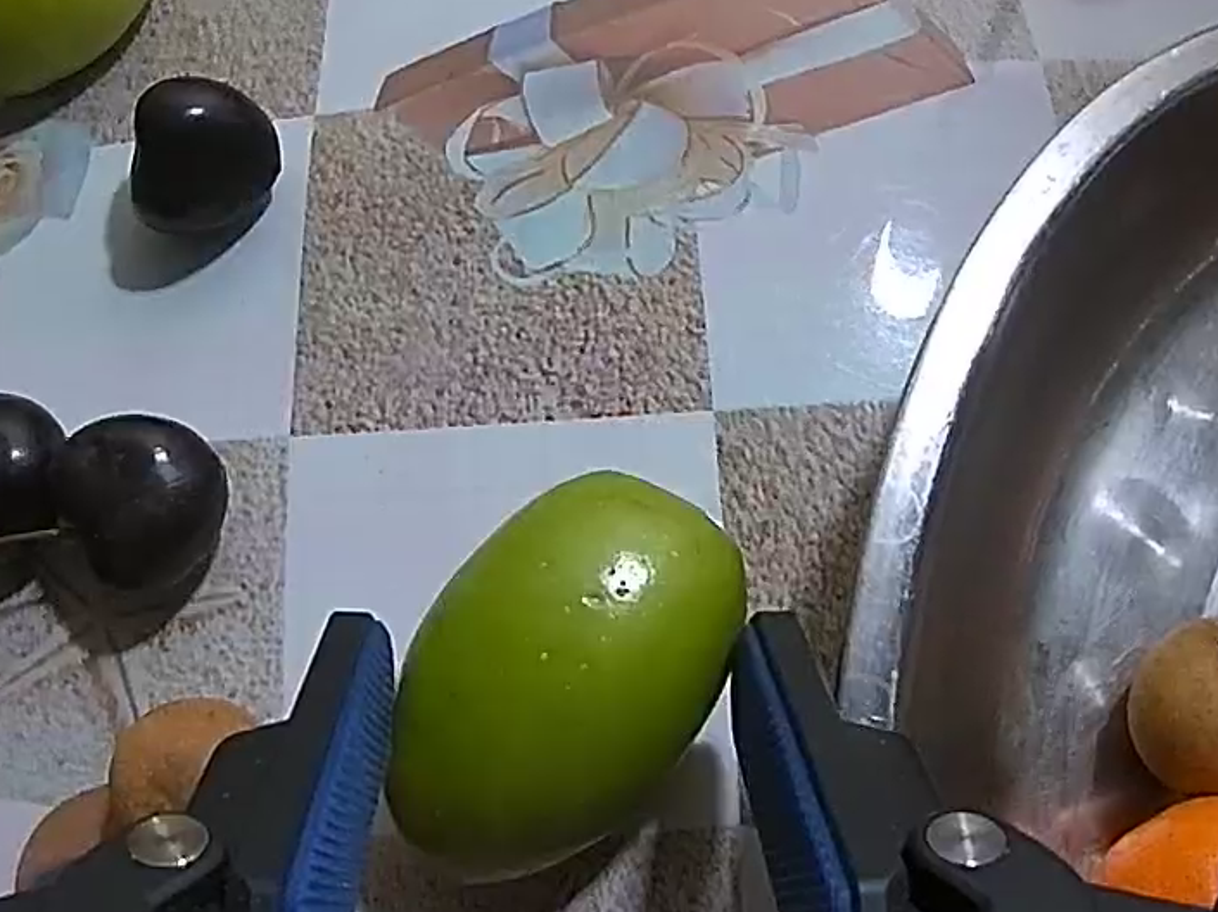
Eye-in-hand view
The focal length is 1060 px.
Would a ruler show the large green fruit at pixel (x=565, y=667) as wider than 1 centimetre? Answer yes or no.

yes

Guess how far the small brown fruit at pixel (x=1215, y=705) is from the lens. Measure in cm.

~11.3 centimetres

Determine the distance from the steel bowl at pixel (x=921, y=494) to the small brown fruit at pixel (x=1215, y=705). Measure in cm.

~5.2 centimetres

